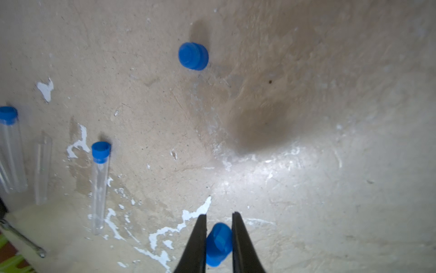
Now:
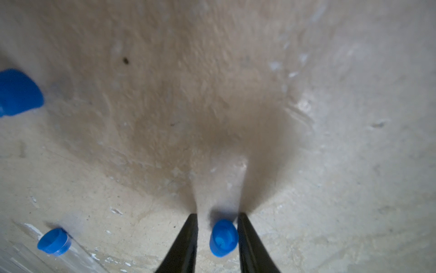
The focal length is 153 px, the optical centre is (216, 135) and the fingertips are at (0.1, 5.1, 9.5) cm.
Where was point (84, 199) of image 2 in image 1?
[158, 134]
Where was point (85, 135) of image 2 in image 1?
[207, 99]
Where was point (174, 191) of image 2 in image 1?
[230, 161]
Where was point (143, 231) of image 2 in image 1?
[178, 180]
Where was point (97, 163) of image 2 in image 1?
[196, 118]
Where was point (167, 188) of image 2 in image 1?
[228, 157]
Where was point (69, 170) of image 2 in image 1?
[171, 110]
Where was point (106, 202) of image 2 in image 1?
[173, 144]
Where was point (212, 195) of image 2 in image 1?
[253, 176]
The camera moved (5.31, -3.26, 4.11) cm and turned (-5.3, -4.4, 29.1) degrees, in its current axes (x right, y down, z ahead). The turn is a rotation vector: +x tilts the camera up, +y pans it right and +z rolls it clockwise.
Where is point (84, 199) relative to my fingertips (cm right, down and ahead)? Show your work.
In image 1: (158, 134)
Lens distortion: small
Corrected for the turn = (158, 134) rotated by (5.3, 4.4, -29.1) degrees = (174, 145)
Disparity in x = 174 - 84 = 90 px
Pixels from centre = 174 - 216 = -42 px
Depth = (focal length * move right - pixels from centre * move ahead) / disparity = (153 * 5.31 - (-42) * 4.11) / 90 = (812.43 - (-172.62)) / 90 = 985.05 / 90 = 10.9 cm
Right of the camera ~ -9.5 cm
Down from the camera ~ 4.3 cm
From the fingertips = (right, down, depth) - fingertips = (-9.5, 4.3, 10.9) - (0.1, 5.1, 9.5) = (-9.6, -0.8, 1.4) cm
Is that point where the fingertips would close? no
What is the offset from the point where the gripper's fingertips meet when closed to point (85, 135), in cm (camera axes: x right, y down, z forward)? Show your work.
In image 1: (207, 99)
Lens distortion: small
Corrected for the turn = (207, 99) rotated by (5.3, 4.4, -29.1) degrees = (198, 91)
Disparity in x = 198 - 85 = 113 px
Pixels from centre = 198 - 216 = -18 px
Depth = (focal length * move right - pixels from centre * move ahead) / disparity = (153 * 5.31 - (-18) * 4.11) / 113 = (812.43 - (-73.98)) / 113 = 886.41 / 113 = 7.8 cm
Right of the camera = (x - centre x) * depth / focal length = (85 - 216) * 7.8 / 153 = -6.7 cm
Down from the camera = (y - centre y) * depth / focal length = (135 - 135) * 7.8 / 153 = 0.0 cm
From the fingertips = (right, down, depth) - fingertips = (-6.7, 0.0, 7.8) - (0.1, 5.1, 9.5) = (-6.8, -5.1, -1.7) cm
Is that point where the fingertips would close? no
